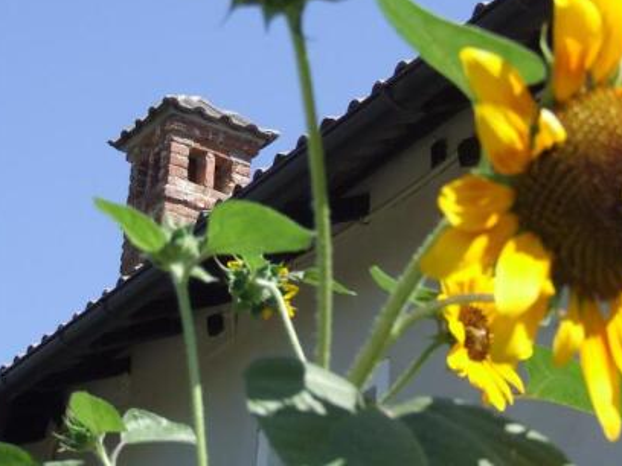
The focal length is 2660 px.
What's the z-distance of the sunflower center at 599,195 from the camera? A rough figure will do.
Answer:
4 feet
how far away is the sunflower at 587,195 from the camera in this shot
A rough figure will do.
Answer:
4 feet
Tell me the distance from the camera to the spot at 503,239. A rough figure will do.
Answer:
4 feet
If I'm looking through this camera, how far away is the green leaf at 444,32? A rough figure will do.
Answer:
4 feet
Looking at this photo, what's the depth of the spot at 619,235? A rough figure will do.
Answer:
4 feet
How far away from the viewer does the spot at 549,258 sit? A rough figure will do.
Answer:
4 feet
What's the range from the camera to the spot at 523,299? A rough figure will do.
Answer:
4 feet
